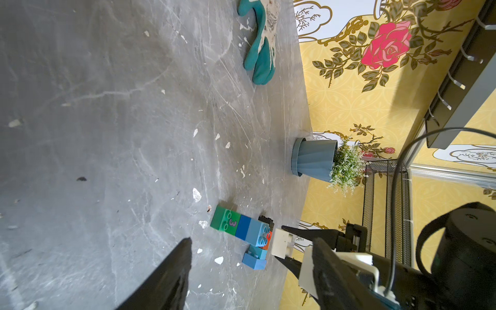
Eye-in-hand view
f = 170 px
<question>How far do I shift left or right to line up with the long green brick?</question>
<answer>37 millimetres to the left</answer>
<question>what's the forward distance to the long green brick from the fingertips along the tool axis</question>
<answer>130 millimetres</answer>
